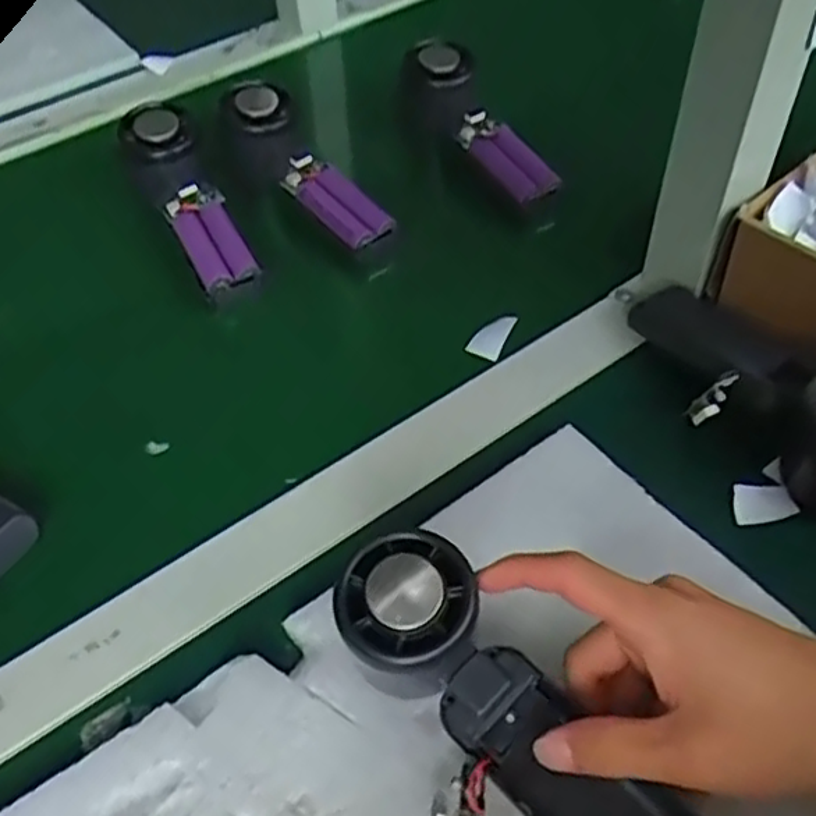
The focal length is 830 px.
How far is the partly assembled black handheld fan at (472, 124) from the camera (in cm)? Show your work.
Endpoints: (415, 44), (531, 205)
Physical size ≈ 14.1 cm
Size in pixels = √((531 - 415)² + (205 - 44)²) = 198 px
Distance from the camera = focal length · physical size / size in pixels = 830 · 14.1 / 198 = 59.1 cm
